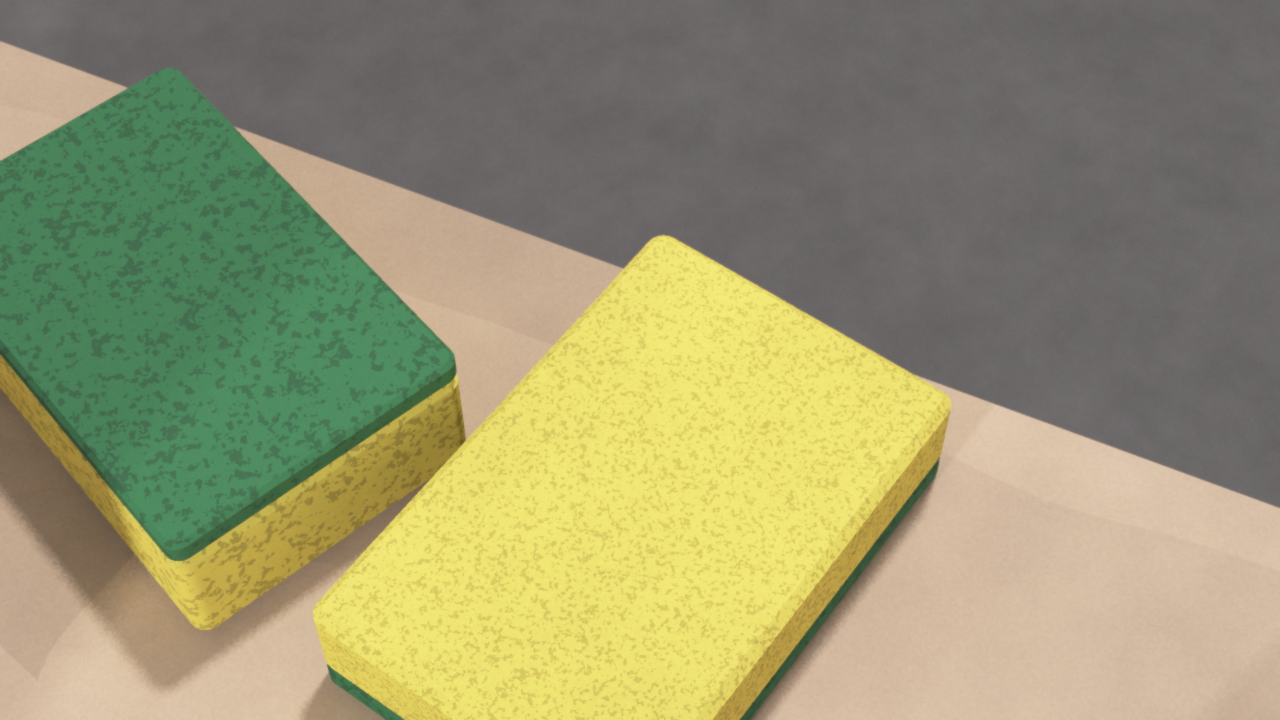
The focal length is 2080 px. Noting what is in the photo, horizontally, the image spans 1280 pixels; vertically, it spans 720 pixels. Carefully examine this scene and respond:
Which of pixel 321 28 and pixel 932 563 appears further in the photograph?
pixel 321 28

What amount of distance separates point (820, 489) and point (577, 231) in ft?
3.668

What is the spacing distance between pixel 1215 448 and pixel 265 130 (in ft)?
2.360

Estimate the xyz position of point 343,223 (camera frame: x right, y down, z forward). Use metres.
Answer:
(-0.064, -0.030, 0.449)

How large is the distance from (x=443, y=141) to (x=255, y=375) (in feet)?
3.826

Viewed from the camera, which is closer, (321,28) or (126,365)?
(126,365)

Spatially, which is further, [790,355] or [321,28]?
[321,28]

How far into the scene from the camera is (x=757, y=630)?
0.364 metres

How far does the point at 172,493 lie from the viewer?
0.371m

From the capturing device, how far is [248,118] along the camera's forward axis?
61.09 inches

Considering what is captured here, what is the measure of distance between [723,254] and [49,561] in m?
1.095

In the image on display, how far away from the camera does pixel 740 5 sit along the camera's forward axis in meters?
1.616

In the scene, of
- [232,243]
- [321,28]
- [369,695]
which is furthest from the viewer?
[321,28]

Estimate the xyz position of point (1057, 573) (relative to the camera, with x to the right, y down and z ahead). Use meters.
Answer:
(0.080, 0.041, 0.400)

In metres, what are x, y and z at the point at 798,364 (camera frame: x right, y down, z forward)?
(0.030, 0.001, 0.396)

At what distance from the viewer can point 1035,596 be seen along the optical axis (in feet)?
1.301

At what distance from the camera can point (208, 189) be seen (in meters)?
0.411

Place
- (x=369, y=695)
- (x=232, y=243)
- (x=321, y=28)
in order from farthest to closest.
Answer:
(x=321, y=28)
(x=232, y=243)
(x=369, y=695)

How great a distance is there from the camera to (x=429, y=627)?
1.195 ft

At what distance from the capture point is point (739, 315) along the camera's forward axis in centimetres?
40.2

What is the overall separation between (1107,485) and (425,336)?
13.8 cm

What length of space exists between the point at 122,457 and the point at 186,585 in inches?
1.02

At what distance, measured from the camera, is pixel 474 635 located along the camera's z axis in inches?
14.31
